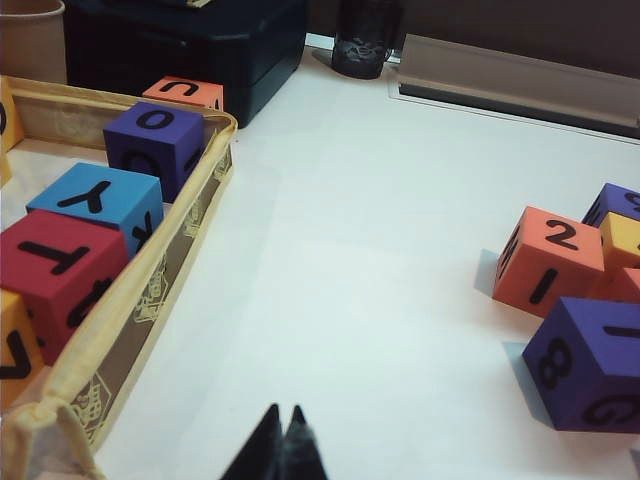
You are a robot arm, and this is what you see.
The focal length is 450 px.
If you compare the orange block at pixel (550, 260) and the purple cube at pixel (618, 200), the one nearest the gripper jaws is the orange block.
Measured along the approach axis, the fingertips are short of the purple block at pixel (581, 355) by 106 mm.
The purple block at pixel (581, 355) lies to the gripper's right.
